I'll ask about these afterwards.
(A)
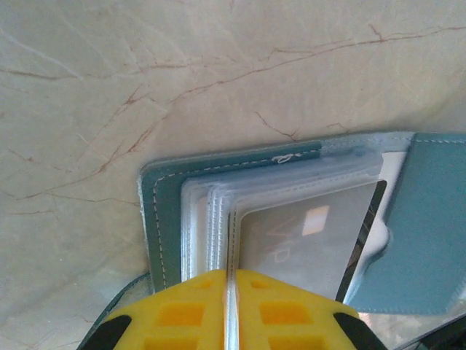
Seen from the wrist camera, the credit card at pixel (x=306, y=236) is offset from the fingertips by 2.5 centimeters right.
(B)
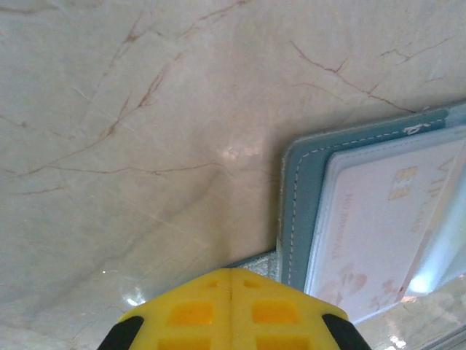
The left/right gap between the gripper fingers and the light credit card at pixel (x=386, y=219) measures 5.5 centimeters right.
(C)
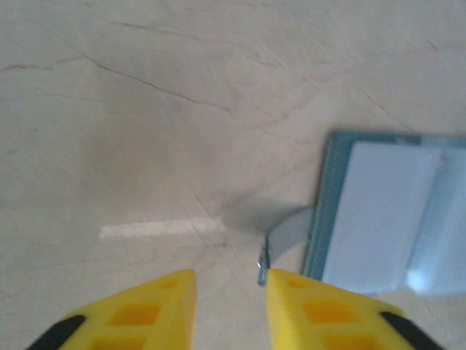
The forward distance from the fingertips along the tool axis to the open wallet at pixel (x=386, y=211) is 6.6 centimeters.
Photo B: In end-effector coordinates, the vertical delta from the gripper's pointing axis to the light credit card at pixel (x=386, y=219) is 1.5 centimeters up.
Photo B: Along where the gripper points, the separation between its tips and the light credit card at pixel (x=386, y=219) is 1.5 centimeters.
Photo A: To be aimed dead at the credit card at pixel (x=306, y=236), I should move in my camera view up.
